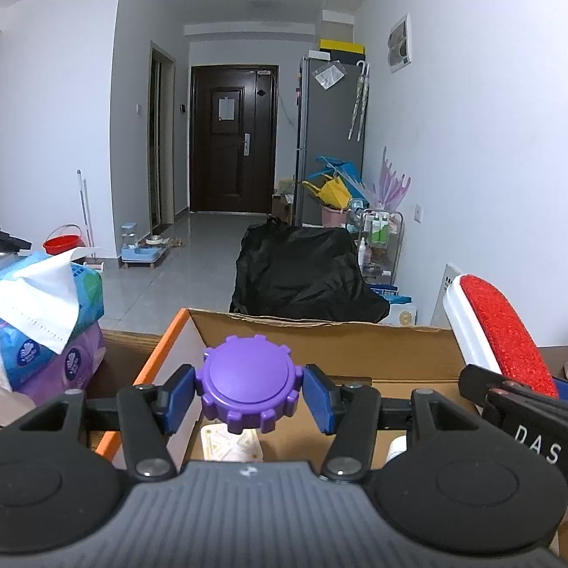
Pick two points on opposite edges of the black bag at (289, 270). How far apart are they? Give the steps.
Real size ~ 50.3 cm
Edges: (236, 263), (363, 280)
Size in the image = sqrt((363 - 236)**2 + (280 - 263)**2) = 128 px
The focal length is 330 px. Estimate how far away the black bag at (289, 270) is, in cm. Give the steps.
Depth = focal length * real size / size in the image = 330 * 50.3 / 128 = 129.7 cm
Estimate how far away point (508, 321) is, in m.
0.16
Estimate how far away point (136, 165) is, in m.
2.71
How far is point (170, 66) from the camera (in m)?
3.10
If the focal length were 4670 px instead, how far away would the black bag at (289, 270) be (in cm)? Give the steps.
Depth = focal length * real size / size in the image = 4670 * 50.3 / 128 = 1835.2 cm
